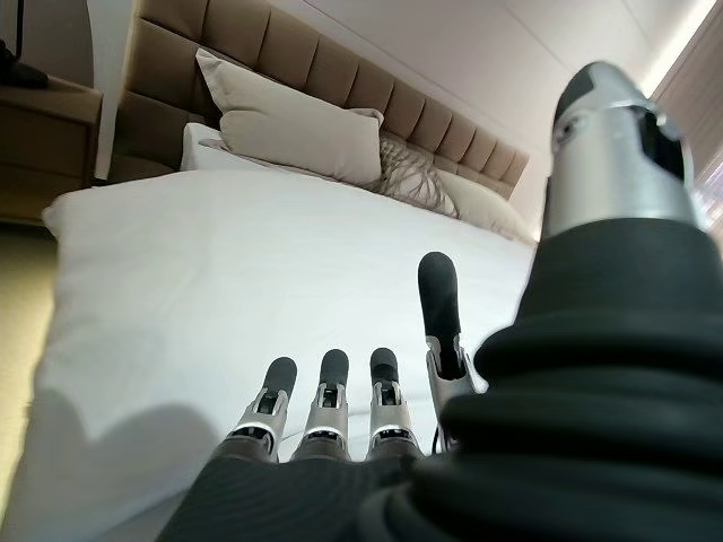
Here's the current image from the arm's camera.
Work out how far the point at x=351, y=115 is from the camera's viewpoint. In metres, please. -> 1.32 m
2.7 m: is the point at x=545, y=29 farther than that from the camera? True or false? -> false
What's the camera's distance to the point at x=130, y=119 in metres? -> 1.08 m
Work out how far the point at x=529, y=102 is from the camera's viewpoint. In metres, please. -> 1.95 m
